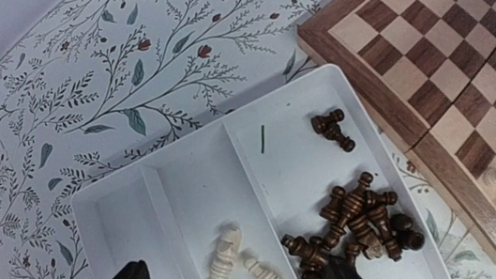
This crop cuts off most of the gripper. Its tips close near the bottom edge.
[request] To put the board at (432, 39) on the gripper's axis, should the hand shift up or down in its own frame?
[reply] Move up.
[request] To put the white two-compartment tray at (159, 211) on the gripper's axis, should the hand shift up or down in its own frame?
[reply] You'd move down.
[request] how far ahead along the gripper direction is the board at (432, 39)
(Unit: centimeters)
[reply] 19 centimeters ahead.
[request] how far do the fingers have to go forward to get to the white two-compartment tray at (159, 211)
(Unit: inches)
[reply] Something like 5 inches.
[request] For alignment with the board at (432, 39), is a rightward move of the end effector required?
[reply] Yep.
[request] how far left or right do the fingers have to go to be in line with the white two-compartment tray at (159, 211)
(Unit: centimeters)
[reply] Close to 6 centimeters left.
